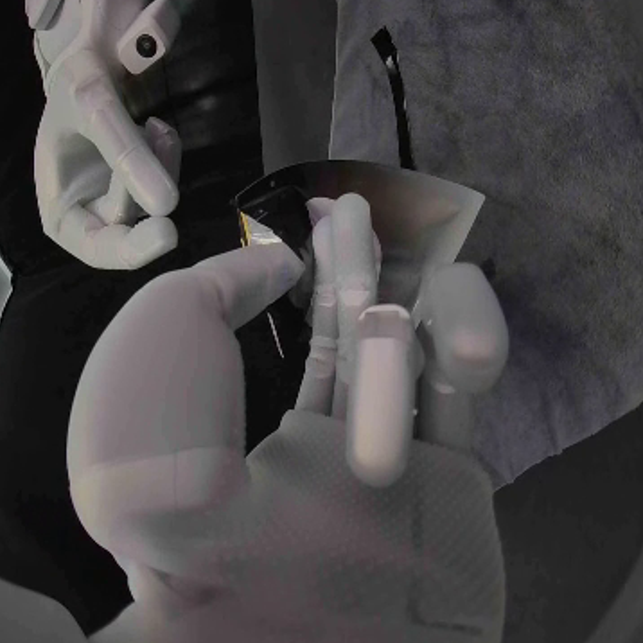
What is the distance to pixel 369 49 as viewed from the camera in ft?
0.500

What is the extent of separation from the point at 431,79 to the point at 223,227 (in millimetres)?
997

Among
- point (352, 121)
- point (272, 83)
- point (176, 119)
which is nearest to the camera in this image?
point (352, 121)

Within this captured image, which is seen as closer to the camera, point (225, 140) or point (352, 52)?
point (352, 52)

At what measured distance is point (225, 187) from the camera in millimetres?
1045

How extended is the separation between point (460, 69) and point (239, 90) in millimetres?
1084

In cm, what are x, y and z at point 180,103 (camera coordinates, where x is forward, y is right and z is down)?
(78.0, -61.1, -78.8)

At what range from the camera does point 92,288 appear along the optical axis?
2.441 feet

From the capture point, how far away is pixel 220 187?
40.96 inches

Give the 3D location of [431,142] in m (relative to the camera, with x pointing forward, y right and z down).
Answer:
(0.141, 0.080, -0.095)

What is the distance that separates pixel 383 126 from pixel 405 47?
2.28 inches

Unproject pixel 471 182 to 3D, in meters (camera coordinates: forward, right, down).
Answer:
(0.124, 0.094, -0.064)

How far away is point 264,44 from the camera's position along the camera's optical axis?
36.1 cm

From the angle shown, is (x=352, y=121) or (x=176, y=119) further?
(x=176, y=119)

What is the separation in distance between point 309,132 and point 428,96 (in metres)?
0.228

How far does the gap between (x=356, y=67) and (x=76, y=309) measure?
3.969ft

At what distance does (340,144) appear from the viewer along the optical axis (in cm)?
24.7

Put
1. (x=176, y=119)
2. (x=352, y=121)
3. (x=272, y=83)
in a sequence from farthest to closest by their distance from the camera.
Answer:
(x=176, y=119)
(x=272, y=83)
(x=352, y=121)

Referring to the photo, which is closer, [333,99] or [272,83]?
[333,99]

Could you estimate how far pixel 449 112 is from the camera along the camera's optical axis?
0.390 ft

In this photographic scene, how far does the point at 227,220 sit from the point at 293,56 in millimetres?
798

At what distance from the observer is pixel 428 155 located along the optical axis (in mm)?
148

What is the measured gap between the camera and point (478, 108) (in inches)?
3.98
